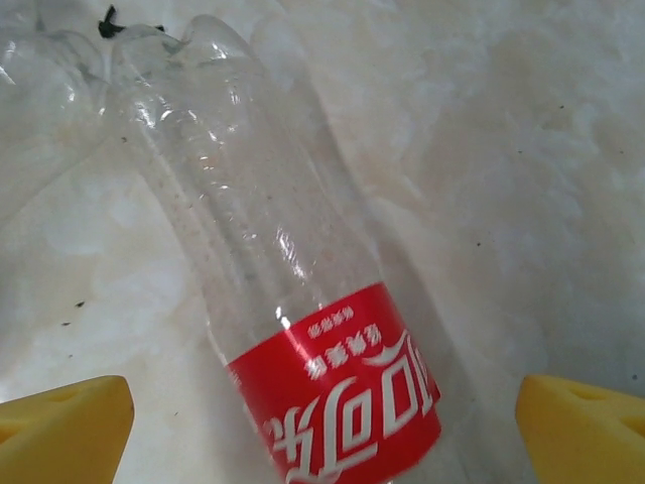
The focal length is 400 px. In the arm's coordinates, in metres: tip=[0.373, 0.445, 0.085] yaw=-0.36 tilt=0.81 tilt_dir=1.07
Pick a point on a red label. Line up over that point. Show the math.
Red label: pixel (339, 390)
Where the gripper would land: (319, 395)
Error right in the image ≈ 0.005 m
Error up in the image ≈ 0.002 m
Image right, in the arm's axes = (cos(yaw), sin(yaw)) = (cos(-0.36), sin(-0.36)) = (0.936, -0.352)
Image up, in the arm's axes = (-sin(yaw), cos(yaw)) = (0.352, 0.936)
Move = error right × image right + error up × image up = 0.005 × (0.936, -0.352) + 0.002 × (0.352, 0.936) = (0.005, 0.000) m
Target = tip + move = (0.373, 0.445) + (0.005, 0.000) = (0.378, 0.445) m
Distance to move = √(0.005² + 0.000²) = 0.005 m
Lined up before moving (within 0.02 m)? 0.005 < 0.02, so yes
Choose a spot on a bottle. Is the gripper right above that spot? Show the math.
Bottle: pixel (314, 345)
Where the gripper would land: (319, 395)
Error right in the image ≈ -0.001 m
Error up in the image ≈ 0.012 m
Image right, in the arm's axes = (cos(yaw), sin(yaw)) = (cos(-0.36), sin(-0.36)) = (0.936, -0.352)
Image up, in the arm's axes = (-sin(yaw), cos(yaw)) = (0.352, 0.936)
Move = error right × image right + error up × image up = -0.001 × (0.936, -0.352) + 0.012 × (0.352, 0.936) = (0.003, 0.012) m
Target = tip + move = (0.373, 0.445) + (0.003, 0.012) = (0.376, 0.457) m
Distance to move = √(0.003² + 0.012²) = 0.012 m
Lined up (within 0.02 m)? 0.012 < 0.02, so yes
